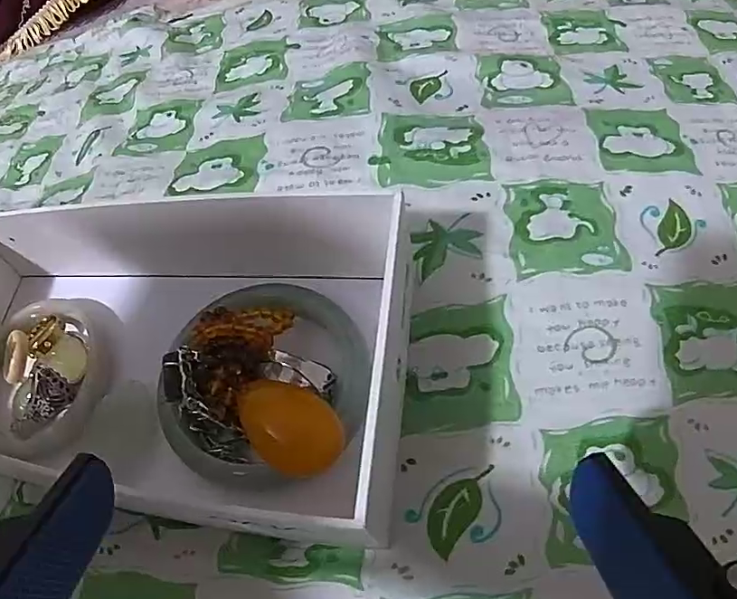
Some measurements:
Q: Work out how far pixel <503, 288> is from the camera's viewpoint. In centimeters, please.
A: Around 18.6 centimeters.
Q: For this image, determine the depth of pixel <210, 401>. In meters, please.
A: It's about 0.157 meters away.
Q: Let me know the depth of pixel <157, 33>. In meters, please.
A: 0.326 meters.
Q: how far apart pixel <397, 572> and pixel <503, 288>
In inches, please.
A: It comes to 3.9 inches.
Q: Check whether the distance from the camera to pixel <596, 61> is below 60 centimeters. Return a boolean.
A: true
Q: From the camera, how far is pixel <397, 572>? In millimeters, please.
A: Pixel <397, 572> sits about 142 millimeters away.
